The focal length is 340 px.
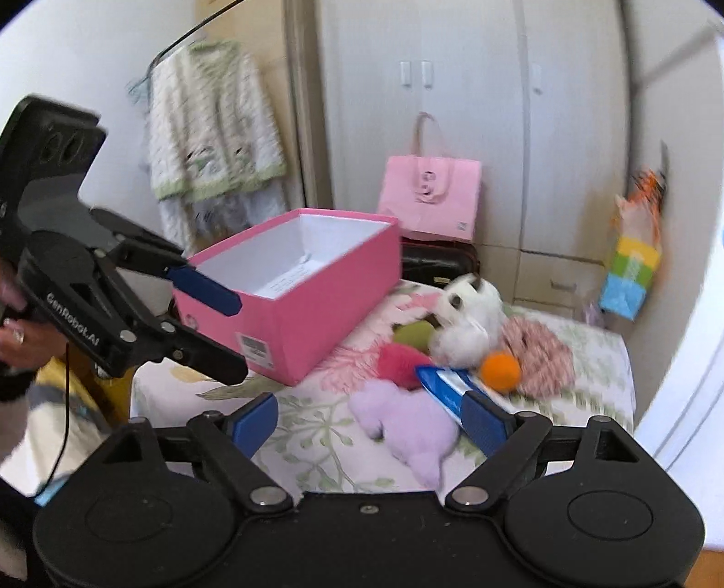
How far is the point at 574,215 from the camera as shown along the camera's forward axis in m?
0.947

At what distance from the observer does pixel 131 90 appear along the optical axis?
107.8cm

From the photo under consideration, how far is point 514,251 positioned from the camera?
1.093 m

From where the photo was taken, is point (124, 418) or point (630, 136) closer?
point (630, 136)

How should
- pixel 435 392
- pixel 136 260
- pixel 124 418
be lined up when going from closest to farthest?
pixel 136 260, pixel 435 392, pixel 124 418

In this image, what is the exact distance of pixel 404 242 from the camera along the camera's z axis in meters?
1.102

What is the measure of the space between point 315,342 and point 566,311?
3.541ft

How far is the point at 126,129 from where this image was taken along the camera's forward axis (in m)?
1.249

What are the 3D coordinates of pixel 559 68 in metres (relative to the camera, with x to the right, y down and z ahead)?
(0.596, -0.709, 0.749)

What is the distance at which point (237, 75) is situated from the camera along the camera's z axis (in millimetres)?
1101

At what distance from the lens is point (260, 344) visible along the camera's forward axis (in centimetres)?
34.2

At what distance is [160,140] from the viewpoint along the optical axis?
959 mm

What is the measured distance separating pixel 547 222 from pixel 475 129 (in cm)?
38.3

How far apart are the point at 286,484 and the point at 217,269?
0.327m

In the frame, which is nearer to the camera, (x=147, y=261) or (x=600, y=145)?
(x=147, y=261)

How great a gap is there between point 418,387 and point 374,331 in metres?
0.133

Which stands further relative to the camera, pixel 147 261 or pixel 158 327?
pixel 147 261

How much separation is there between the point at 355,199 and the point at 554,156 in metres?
0.725

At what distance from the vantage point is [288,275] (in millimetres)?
600

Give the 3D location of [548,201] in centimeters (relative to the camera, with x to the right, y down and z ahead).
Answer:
(60.0, -31.0, 96.8)

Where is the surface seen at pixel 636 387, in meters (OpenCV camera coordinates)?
(0.606, 0.193, 0.551)

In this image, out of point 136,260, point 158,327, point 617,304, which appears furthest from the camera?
point 617,304

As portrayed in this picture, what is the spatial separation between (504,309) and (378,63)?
0.971m
